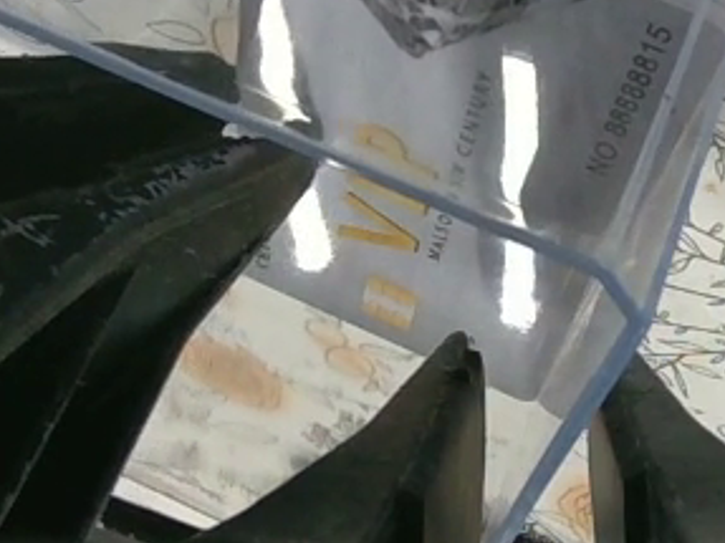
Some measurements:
Of point (102, 231) and point (317, 448), the one sitting further away is point (317, 448).
Seen from the camera, point (370, 306) lies at a depth of 170mm.
Measured from the camera, point (29, 476) is 129mm away.
The distance between the camera and point (117, 524) comes out to 423mm.
The estimated depth of point (564, 354) from the camera is 157mm.
